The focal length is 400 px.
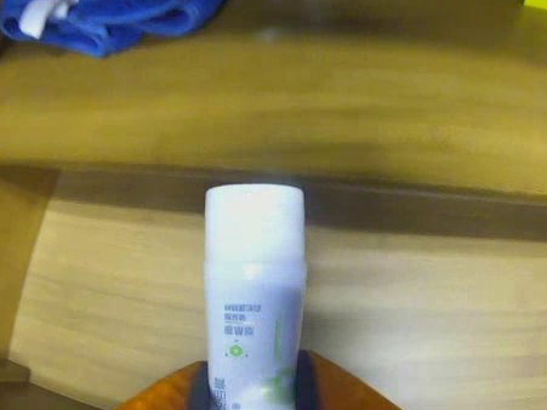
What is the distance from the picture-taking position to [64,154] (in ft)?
0.633

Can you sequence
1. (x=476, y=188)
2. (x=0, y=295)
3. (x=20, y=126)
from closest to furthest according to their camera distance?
(x=476, y=188) → (x=20, y=126) → (x=0, y=295)

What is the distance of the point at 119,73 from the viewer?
212mm

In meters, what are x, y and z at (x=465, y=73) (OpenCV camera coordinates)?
(0.106, -0.082, 0.189)

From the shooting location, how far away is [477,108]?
0.584 ft

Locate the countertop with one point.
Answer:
(340, 84)

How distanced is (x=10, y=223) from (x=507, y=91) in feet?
1.208

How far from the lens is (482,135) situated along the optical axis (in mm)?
171

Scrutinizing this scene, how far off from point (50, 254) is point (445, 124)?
0.319 metres

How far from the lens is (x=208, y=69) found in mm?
205

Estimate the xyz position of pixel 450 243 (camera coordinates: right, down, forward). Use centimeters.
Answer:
(12.9, 3.1, 26.9)

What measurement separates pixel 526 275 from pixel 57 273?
14.90 inches

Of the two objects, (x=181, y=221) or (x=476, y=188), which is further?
(x=181, y=221)

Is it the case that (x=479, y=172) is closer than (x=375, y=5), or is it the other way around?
(x=479, y=172)

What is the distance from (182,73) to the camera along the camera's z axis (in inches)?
8.11

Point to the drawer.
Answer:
[315,302]

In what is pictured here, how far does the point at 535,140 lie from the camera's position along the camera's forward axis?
16.7 cm

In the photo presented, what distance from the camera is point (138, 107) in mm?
199

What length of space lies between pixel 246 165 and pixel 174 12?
12.8cm
